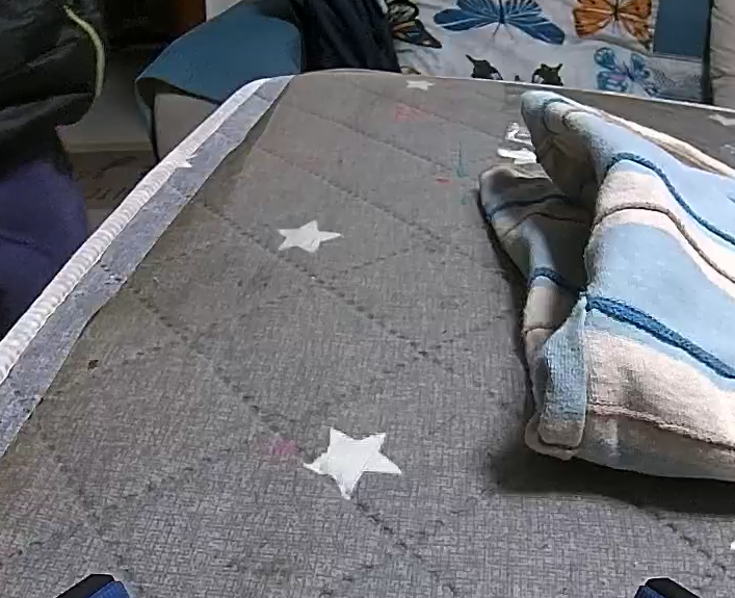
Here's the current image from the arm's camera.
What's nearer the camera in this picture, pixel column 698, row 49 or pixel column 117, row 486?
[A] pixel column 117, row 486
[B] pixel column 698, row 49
[A]
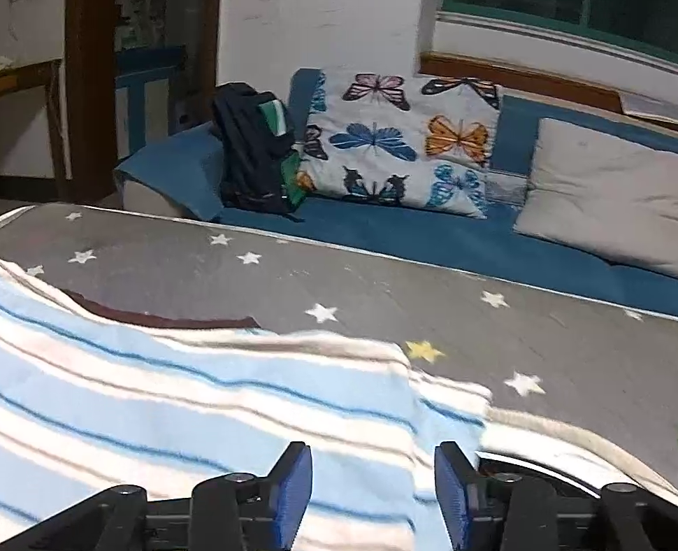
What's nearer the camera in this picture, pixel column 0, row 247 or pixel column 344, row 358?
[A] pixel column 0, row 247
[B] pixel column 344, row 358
[B]
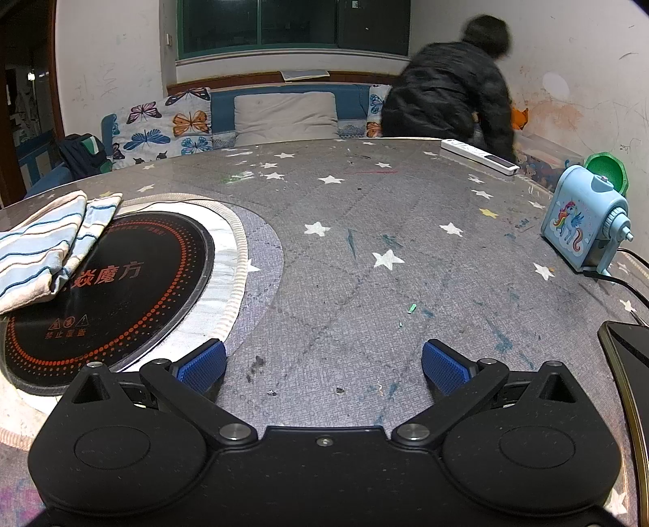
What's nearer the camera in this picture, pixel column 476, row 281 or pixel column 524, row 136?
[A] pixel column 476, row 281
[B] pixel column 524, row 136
[A]
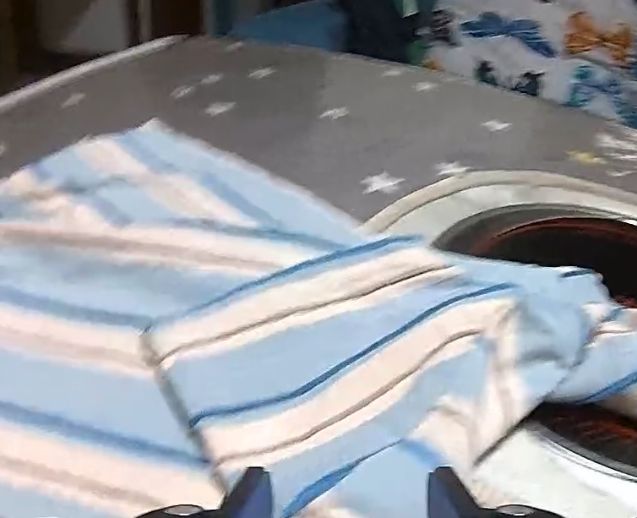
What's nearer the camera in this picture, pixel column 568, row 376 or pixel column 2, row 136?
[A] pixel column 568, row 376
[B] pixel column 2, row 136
[A]
